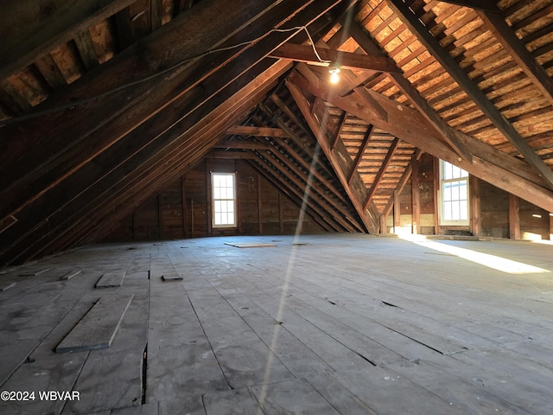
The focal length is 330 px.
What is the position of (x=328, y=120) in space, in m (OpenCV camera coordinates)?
(1.01, -1.68, 6.30)

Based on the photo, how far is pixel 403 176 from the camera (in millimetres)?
8523

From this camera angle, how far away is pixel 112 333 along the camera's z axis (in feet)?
5.19

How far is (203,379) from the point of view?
114 centimetres

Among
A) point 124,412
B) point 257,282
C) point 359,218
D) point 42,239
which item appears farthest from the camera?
point 359,218

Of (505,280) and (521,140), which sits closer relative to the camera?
(505,280)

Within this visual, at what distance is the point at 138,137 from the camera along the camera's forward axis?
263 centimetres

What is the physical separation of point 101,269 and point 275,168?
23.2 feet

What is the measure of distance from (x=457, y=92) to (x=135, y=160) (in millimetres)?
4100

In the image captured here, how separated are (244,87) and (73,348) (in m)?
2.90

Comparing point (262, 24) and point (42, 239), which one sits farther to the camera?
point (42, 239)

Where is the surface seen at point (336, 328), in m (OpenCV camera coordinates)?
(0.30, 0.61, 1.65)

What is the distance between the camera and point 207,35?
1767mm

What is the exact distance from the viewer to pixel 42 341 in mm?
1543

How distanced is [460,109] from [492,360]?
4138 mm

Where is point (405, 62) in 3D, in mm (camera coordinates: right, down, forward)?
(1753, -1964, 4426)

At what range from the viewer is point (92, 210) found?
416 centimetres

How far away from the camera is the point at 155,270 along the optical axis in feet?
12.1

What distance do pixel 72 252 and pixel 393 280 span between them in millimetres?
5699

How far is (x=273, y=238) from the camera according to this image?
9102 millimetres

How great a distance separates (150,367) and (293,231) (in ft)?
33.9

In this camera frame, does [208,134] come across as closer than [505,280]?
No

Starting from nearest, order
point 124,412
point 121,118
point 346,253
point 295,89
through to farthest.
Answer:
point 124,412
point 121,118
point 346,253
point 295,89
